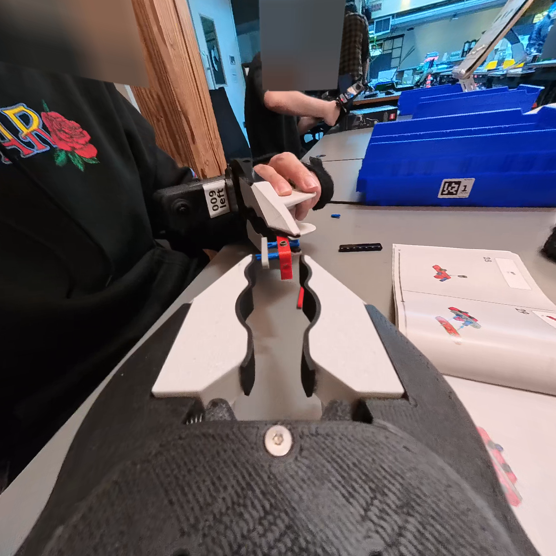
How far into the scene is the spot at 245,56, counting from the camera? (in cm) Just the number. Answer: 423.0
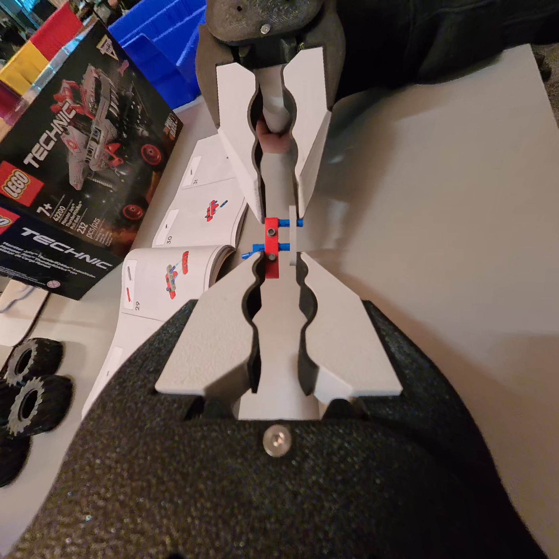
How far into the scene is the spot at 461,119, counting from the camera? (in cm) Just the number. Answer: 18.9
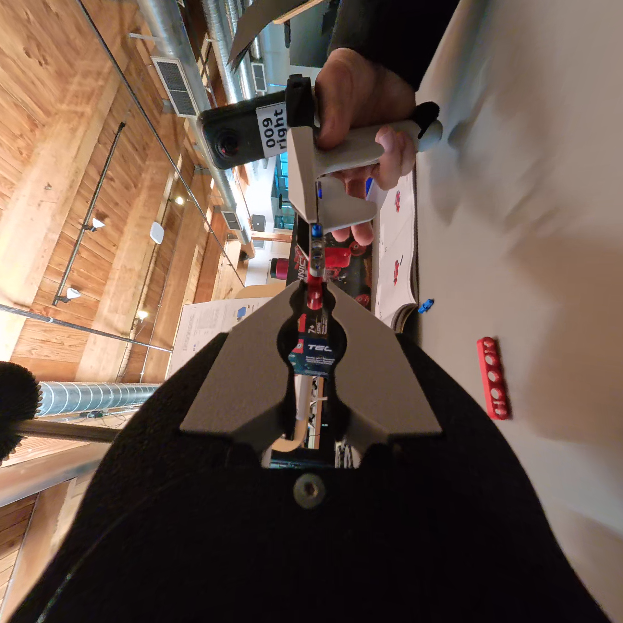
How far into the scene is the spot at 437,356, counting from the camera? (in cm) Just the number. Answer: 19.0
